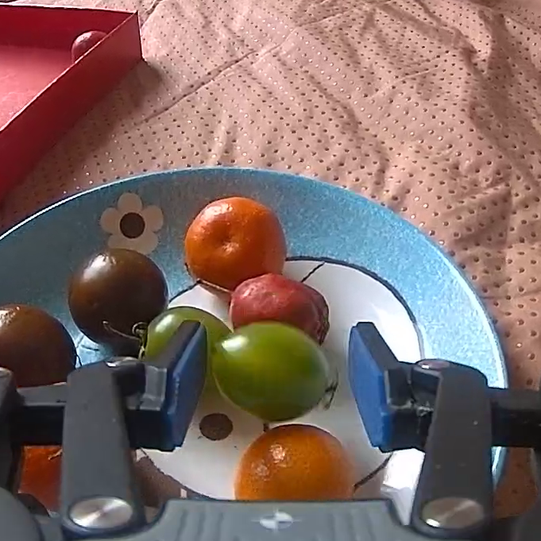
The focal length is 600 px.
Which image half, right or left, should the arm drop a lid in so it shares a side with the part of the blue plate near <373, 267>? right
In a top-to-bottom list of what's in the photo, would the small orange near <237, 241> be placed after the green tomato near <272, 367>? no
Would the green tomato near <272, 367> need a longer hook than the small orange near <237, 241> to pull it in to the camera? no
